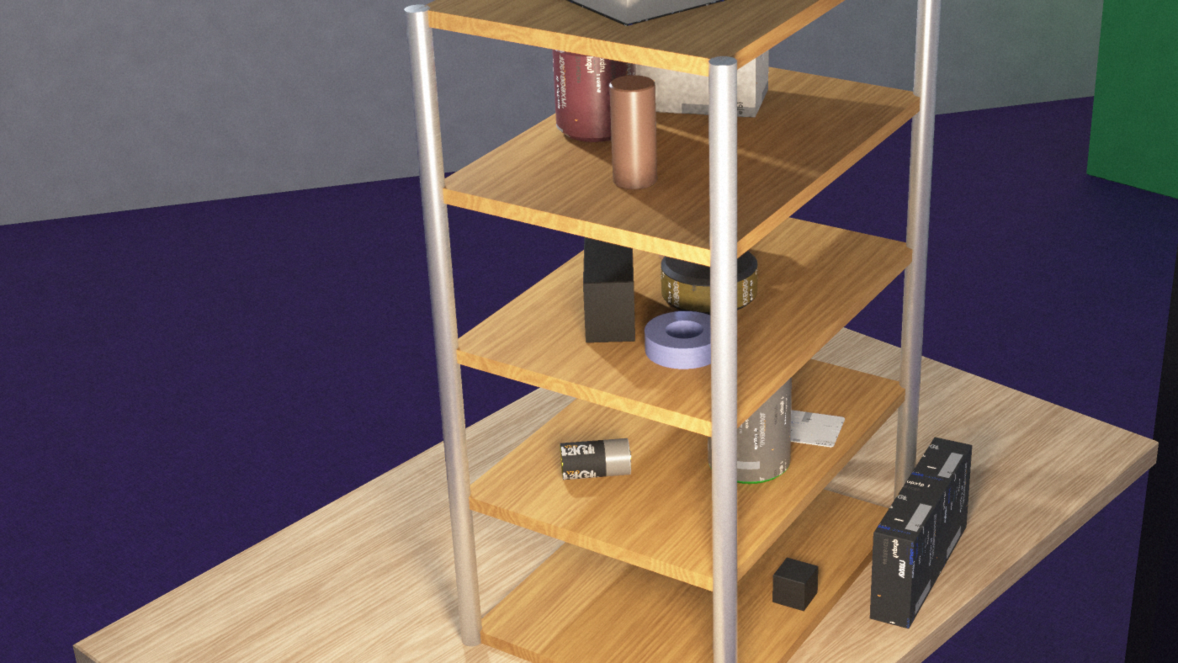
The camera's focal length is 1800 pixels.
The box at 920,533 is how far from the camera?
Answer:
about 1.63m
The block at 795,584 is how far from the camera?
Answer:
about 1.66m
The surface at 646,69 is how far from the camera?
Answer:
about 1.57m
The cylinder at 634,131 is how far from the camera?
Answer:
about 1.41m
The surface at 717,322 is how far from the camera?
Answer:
about 1.35m
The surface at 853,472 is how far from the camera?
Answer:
about 1.90m
